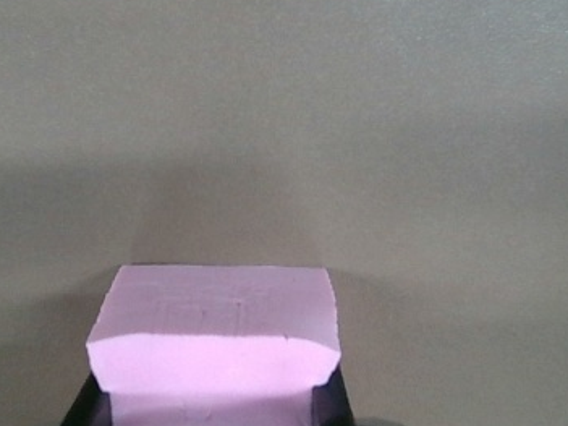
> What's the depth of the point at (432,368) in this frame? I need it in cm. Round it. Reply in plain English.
In this image, the depth of the point at (432,368) is roughly 20 cm.
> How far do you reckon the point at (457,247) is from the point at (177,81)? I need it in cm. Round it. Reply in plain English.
The 3D distance between the point at (457,247) and the point at (177,81) comes to 10 cm.
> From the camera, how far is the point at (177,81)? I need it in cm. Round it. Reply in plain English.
From the look of it, the point at (177,81) is 18 cm from the camera.
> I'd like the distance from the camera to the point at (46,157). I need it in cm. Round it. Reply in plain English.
Relative to the camera, the point at (46,157) sits at a depth of 19 cm.
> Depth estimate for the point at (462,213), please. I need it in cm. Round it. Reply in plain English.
From the lens, the point at (462,213) is about 19 cm away.
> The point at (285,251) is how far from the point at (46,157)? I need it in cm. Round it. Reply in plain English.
The distance from the point at (46,157) to the point at (285,251) is 8 cm.
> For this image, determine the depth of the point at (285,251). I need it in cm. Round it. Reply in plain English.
The depth of the point at (285,251) is 19 cm.
